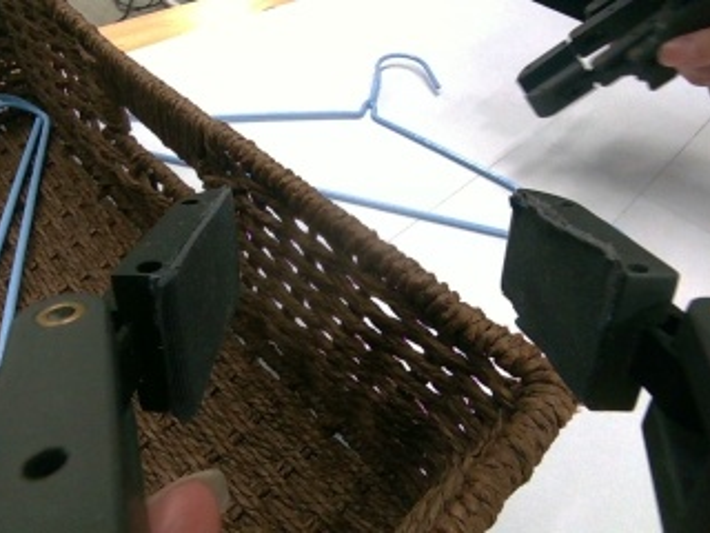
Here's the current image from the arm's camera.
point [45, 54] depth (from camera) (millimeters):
264
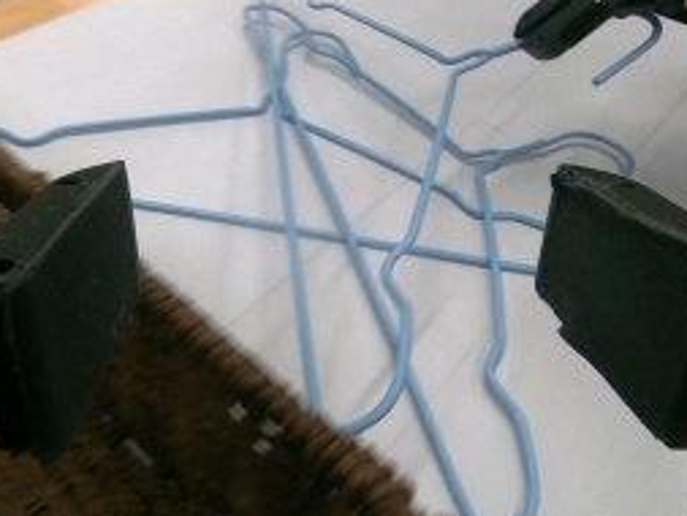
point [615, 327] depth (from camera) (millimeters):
93
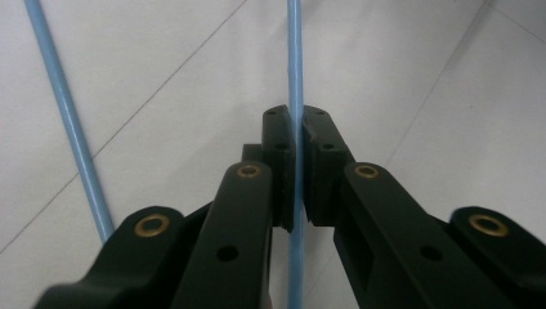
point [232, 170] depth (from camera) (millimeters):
75
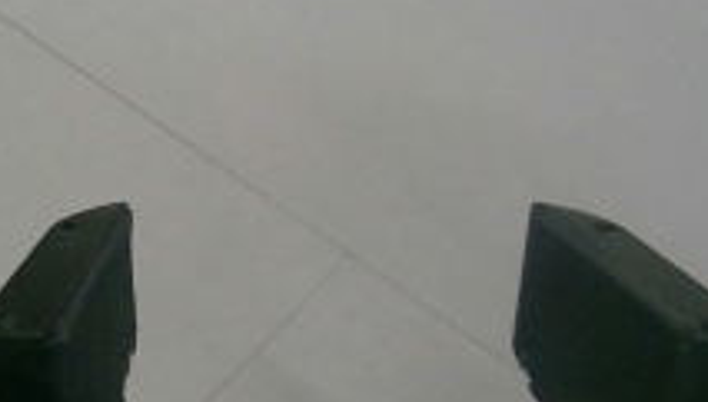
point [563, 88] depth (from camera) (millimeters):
213
